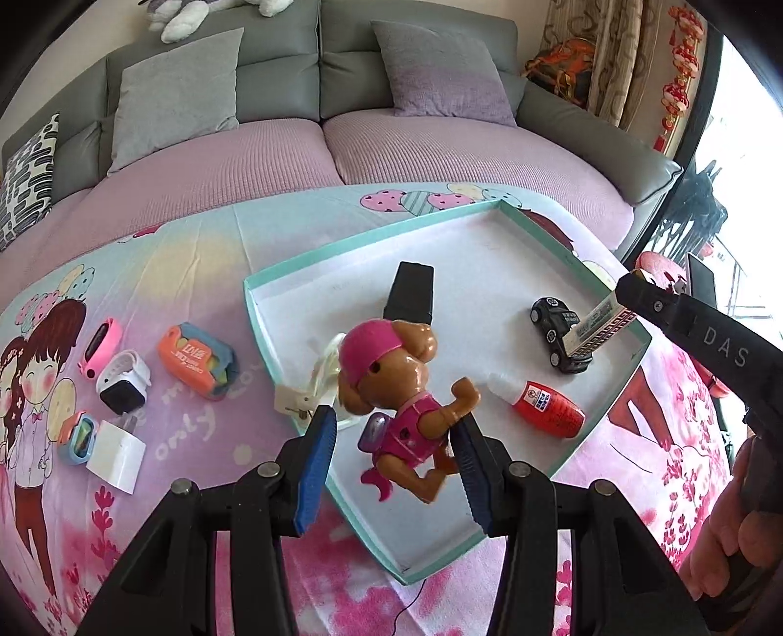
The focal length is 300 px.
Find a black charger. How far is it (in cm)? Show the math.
Position in the image: (410, 294)
Opposite edges: (390, 289), (433, 296)
Apparent size = sqrt((433 - 390)**2 + (296 - 289)**2) = 44 px
Actual size ~ 2.8 cm
Distance from the camera = focal length * actual size / apparent size = 300 * 2.8 / 44 = 19.1 cm
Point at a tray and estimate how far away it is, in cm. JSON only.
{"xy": [343, 245], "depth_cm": 24.3}
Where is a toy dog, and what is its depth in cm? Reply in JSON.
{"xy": [397, 392], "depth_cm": 10.7}
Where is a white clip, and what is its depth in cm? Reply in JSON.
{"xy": [313, 387], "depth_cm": 14.2}
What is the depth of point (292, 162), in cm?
43.3
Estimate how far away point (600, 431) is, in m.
0.187
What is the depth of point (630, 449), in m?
0.177
